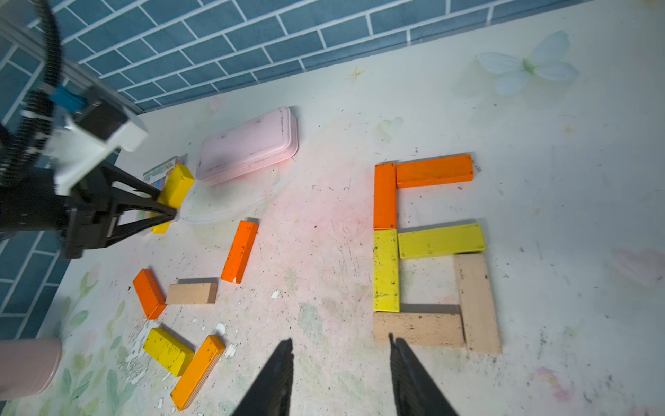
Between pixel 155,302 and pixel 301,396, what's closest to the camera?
pixel 301,396

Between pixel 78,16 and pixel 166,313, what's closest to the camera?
pixel 166,313

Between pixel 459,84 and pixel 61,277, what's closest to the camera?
pixel 459,84

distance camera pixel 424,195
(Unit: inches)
12.0 in

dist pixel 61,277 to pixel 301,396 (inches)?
26.0 in

